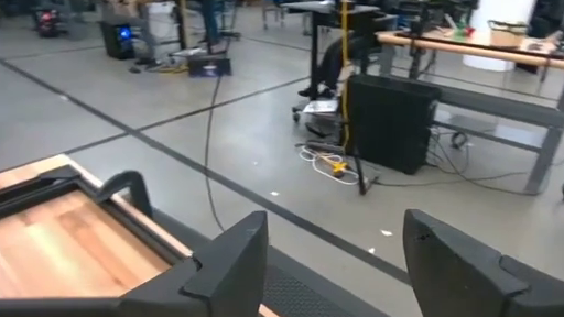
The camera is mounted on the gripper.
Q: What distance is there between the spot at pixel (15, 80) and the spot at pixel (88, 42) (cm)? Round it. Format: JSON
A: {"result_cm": 199}
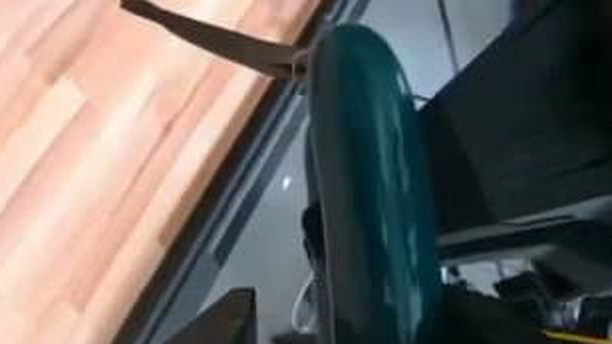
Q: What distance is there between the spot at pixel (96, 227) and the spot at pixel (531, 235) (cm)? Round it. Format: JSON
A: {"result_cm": 34}
